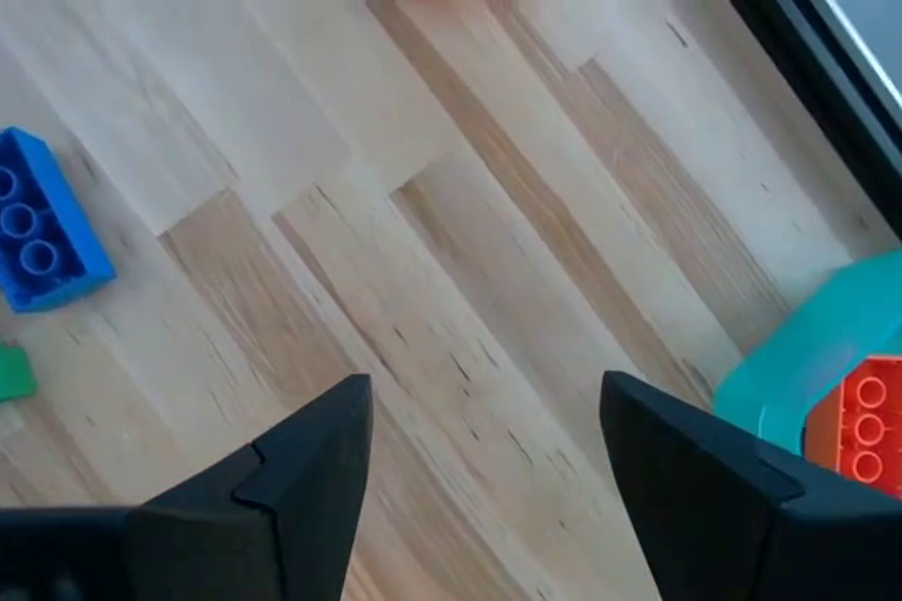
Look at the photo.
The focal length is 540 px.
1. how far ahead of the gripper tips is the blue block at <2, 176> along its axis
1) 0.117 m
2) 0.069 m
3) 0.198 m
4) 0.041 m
1) 0.117 m
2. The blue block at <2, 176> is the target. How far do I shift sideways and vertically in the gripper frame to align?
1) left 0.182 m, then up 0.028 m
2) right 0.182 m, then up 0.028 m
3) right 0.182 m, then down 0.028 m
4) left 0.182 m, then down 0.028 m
1) left 0.182 m, then up 0.028 m
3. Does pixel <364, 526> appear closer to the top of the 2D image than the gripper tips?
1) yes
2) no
2) no
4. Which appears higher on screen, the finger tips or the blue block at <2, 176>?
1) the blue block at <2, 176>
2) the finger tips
1) the blue block at <2, 176>
